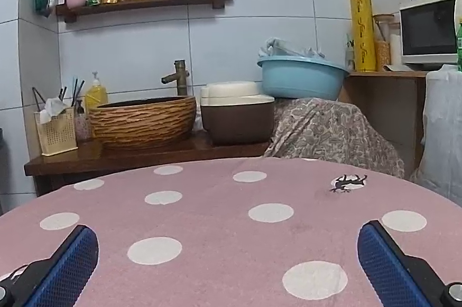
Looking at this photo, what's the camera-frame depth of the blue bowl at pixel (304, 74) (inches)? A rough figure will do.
Approx. 42 in.
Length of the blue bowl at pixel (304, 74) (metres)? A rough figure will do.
Approx. 0.29 m.
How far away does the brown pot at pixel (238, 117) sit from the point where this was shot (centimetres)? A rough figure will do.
Approx. 95 cm.
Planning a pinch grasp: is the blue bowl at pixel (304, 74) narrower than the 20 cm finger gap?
Yes.
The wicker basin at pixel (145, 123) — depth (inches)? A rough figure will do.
Approx. 38 in.
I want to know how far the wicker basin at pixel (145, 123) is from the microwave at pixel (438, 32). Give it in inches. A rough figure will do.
Approx. 40 in.
